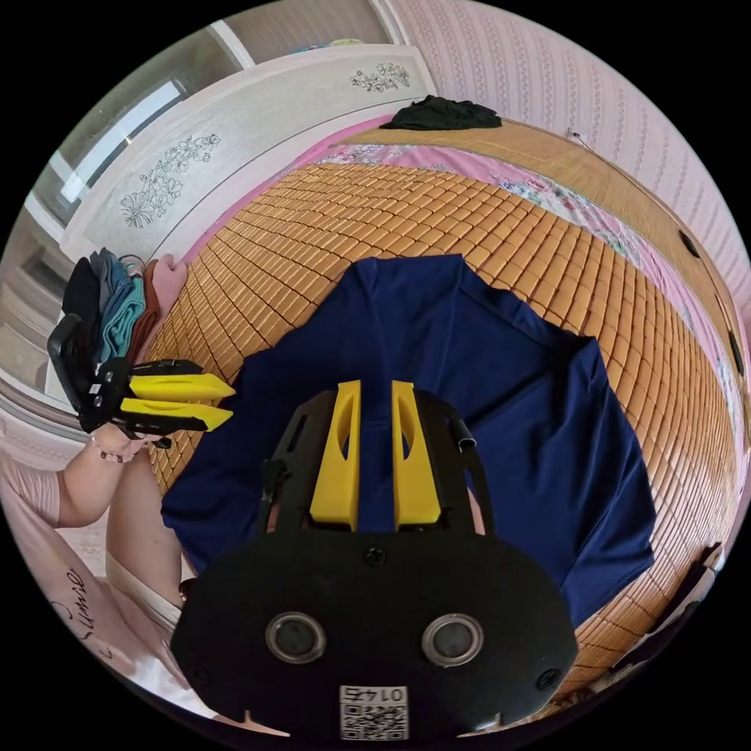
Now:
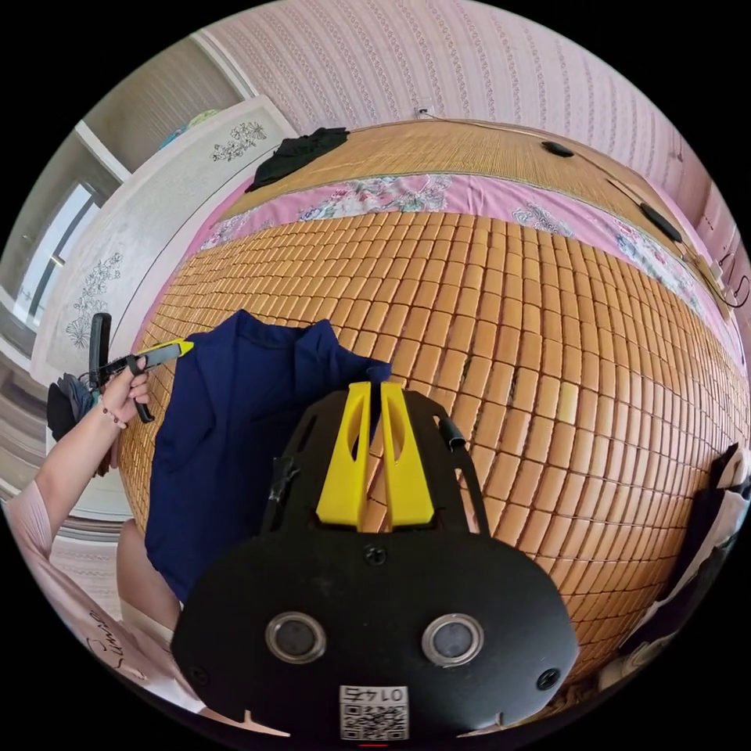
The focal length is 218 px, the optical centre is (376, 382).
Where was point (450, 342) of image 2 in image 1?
[656, 402]
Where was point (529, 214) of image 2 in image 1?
[685, 310]
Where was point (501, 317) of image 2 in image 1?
[675, 396]
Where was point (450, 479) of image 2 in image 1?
on the gripper
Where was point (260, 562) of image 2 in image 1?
on the gripper
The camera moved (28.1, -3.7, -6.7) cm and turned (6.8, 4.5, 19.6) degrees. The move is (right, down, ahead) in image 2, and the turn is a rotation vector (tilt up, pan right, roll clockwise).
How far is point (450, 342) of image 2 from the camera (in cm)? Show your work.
In image 1: (656, 402)
Lens distortion: too large to triangulate
Estimated depth ≈ 23.9 cm
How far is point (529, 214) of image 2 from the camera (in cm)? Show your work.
In image 1: (685, 310)
Lens distortion: too large to triangulate
Estimated depth ≈ 27.0 cm
